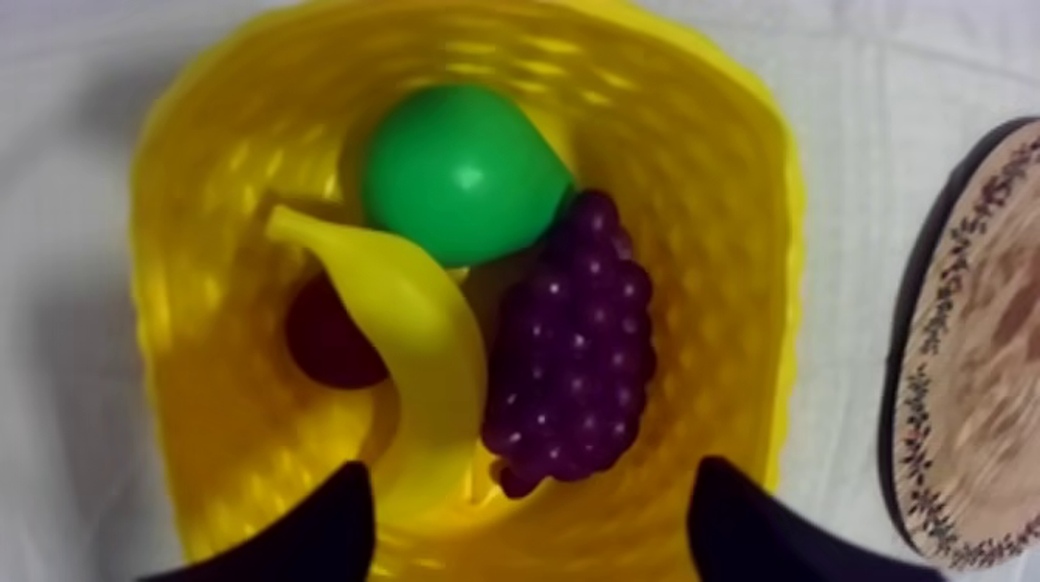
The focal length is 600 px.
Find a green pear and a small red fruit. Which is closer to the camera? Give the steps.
Green pear: pixel (455, 169), depth ~ 19.2 cm
Small red fruit: pixel (325, 333), depth ~ 21.9 cm
Depths: 19.2 < 21.9
Closer to the camera: green pear
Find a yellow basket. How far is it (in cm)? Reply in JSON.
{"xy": [729, 138], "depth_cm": 16.6}
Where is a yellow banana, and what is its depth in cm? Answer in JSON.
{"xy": [412, 333], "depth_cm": 20.0}
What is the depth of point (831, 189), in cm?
27.3
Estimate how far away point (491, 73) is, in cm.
19.1
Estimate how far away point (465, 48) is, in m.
0.173
